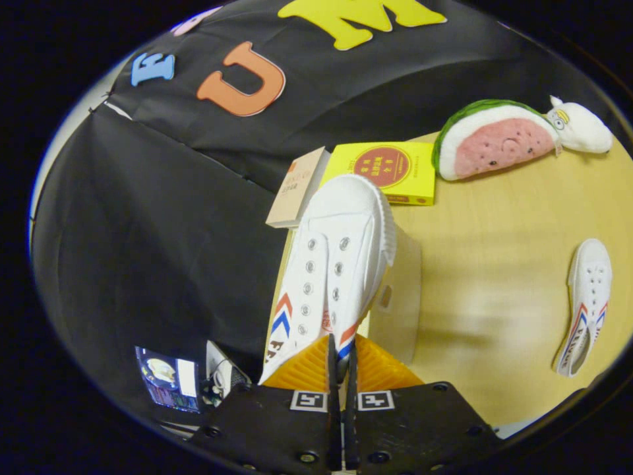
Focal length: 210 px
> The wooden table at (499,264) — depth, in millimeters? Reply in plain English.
Along the camera's viewing axis, the wooden table at (499,264) is 251 mm out.
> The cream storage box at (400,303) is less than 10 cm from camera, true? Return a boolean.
false
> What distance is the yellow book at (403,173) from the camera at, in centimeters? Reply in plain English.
The yellow book at (403,173) has a depth from the camera of 40.5 cm.
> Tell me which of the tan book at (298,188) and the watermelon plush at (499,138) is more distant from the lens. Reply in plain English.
Comparing the watermelon plush at (499,138) and the tan book at (298,188), the more distant object is the tan book.
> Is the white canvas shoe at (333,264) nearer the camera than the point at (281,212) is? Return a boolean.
true
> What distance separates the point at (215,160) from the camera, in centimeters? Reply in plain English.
From the lens, the point at (215,160) is about 80.6 cm away.
